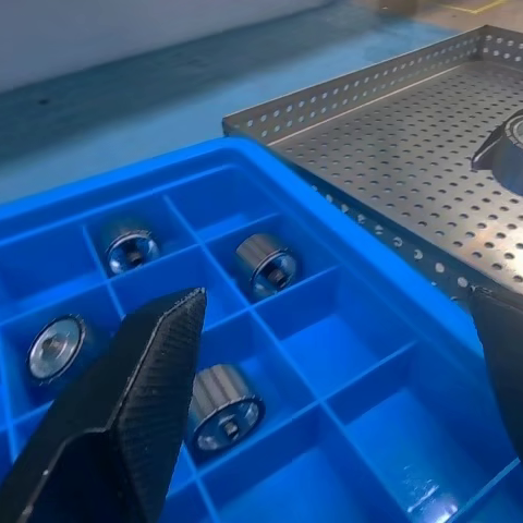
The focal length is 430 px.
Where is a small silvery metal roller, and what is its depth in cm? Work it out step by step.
Location: (266, 264)
Edge pixels: (240, 276), (289, 251)
Span in the image = sqrt((289 - 240)^2 + (276 - 251)^2) = 55 px
True span ≈ 2.9 cm
Depth = focal length * true span / span in the image = 430 * 2.9 / 55 = 22.7 cm
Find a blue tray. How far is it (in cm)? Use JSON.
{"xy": [380, 429], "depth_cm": 18.3}
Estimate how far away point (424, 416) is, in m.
0.189
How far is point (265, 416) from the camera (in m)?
0.190
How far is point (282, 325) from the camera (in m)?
0.214
